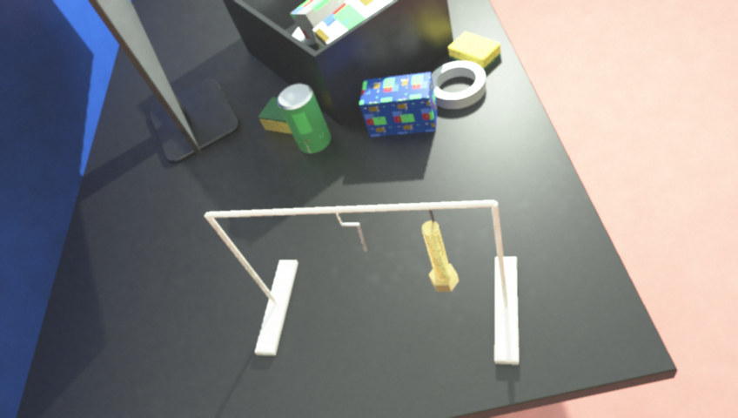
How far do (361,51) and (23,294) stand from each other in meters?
0.724

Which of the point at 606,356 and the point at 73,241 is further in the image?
the point at 73,241

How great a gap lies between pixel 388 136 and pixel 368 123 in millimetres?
47

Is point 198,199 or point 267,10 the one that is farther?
point 267,10

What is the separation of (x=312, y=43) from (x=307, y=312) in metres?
0.670

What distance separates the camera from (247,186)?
41.74 inches

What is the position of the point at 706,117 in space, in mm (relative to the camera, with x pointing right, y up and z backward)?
(1012, 273, -1678)

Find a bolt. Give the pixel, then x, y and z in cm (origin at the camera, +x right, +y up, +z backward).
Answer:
(439, 259), at (8.4, -6.1, -67.0)

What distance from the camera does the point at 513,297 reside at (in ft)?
2.552

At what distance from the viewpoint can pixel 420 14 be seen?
106.3 centimetres

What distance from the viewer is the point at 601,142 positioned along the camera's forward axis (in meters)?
1.718

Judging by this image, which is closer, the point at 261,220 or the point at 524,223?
the point at 524,223

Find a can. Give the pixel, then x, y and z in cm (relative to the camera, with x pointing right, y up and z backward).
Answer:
(304, 118), at (-11.6, 16.1, -99.9)

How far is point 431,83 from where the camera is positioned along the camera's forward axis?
100.1 centimetres

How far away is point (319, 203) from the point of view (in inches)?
38.96

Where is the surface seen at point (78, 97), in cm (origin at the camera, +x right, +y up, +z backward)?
(-65.7, 25.3, -126.7)

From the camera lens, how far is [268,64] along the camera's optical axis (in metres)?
1.257

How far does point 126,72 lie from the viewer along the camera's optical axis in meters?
1.422

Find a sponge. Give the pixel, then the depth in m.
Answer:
(474, 50), 1.096 m

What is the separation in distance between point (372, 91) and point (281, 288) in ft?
1.280
